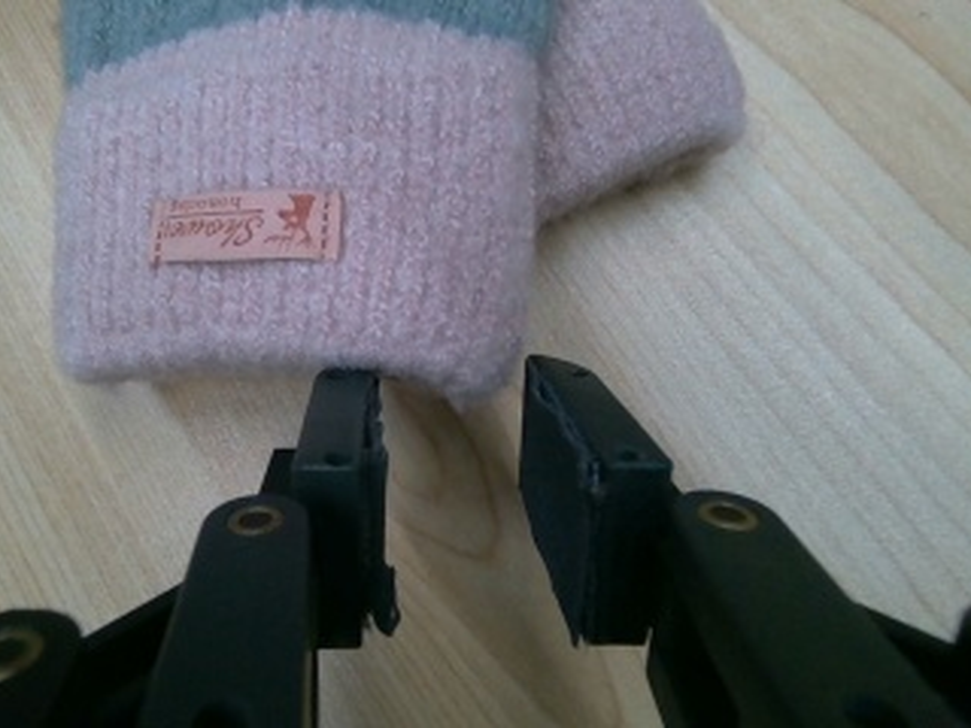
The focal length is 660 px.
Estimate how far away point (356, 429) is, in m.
0.08
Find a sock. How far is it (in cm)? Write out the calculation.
Pixel: (347, 101)
Edges: (58, 176), (533, 203)
Apparent size = √((533 − 58)² + (203 − 176)²) = 476 px
Actual size ≈ 8.2 cm
Depth = focal length × actual size ÷ apparent size = 660 × 8.2 ÷ 476 = 11.4 cm
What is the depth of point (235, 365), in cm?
11.0
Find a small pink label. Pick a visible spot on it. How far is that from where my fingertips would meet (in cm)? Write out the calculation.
Where the fingertips would meet: pixel (445, 402), depth ≈ 11.2 cm
Small pink label: pixel (268, 222), depth ≈ 10.6 cm
Ahead = object depth − fingertip depth = 10.6 − 11.2 = -0.6 cm
Right of the fingertips ≈ -2.9 cm
Down from the fingertips ≈ -2.9 cm
Straight-line distance = √(ahead² + right² + down²) = √((-0.6)² + (-2.9)² + (-2.9)²) = 4.1 cm
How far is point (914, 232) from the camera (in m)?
0.12
